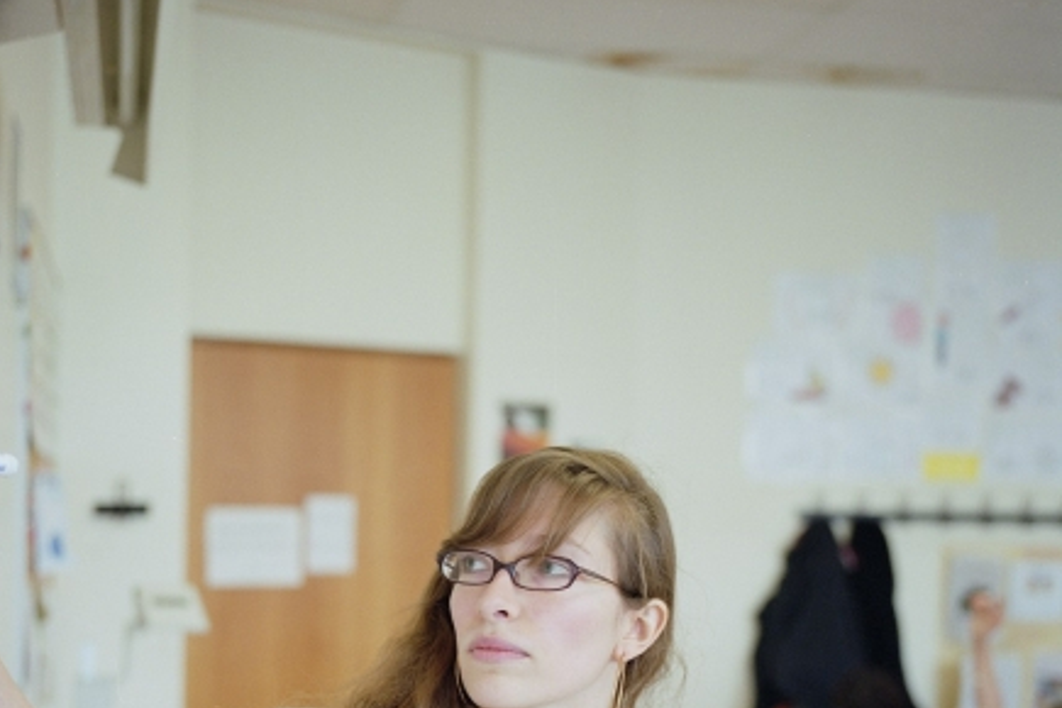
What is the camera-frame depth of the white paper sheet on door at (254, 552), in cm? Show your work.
Opposite edges: (203, 546), (302, 546)
Real size across the line of sight ≈ 30.4 cm
Size in the image = 302 - 203 = 99 px
Focal length ≈ 1460 px
Distance = focal length × real size / size in the image = 1460 × 30.4 / 99 = 448.3 cm
